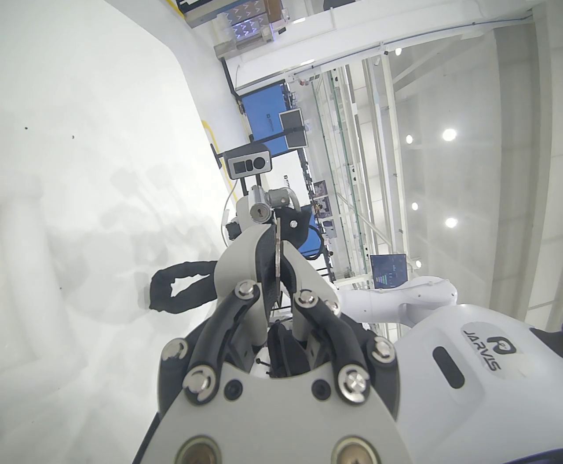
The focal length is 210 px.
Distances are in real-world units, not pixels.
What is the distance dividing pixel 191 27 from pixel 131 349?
395.4 cm

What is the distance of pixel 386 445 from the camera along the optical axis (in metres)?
0.045

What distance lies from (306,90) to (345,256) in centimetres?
392.3

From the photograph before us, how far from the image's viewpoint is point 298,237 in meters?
0.207

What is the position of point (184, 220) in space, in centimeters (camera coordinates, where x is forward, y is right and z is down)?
(42.2, -18.2, -3.6)

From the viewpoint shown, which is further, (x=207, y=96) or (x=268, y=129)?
(x=268, y=129)

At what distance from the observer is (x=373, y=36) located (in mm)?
2916

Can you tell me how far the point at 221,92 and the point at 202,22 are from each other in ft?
2.826

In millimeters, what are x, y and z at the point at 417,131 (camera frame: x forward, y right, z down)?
(3831, 2687, -2032)

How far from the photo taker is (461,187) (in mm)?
3441

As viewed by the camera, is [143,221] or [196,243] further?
[196,243]

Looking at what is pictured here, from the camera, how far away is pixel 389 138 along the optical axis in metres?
4.025

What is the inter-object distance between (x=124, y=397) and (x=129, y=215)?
228 millimetres

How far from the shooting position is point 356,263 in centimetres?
540.8

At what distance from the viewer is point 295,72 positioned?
3.353 meters

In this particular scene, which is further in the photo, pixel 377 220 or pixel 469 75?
pixel 377 220

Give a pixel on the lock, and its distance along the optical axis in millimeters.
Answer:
(260, 212), 183 millimeters

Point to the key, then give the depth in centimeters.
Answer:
(277,251), 12.4 centimeters

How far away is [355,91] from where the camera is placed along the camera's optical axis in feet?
13.748
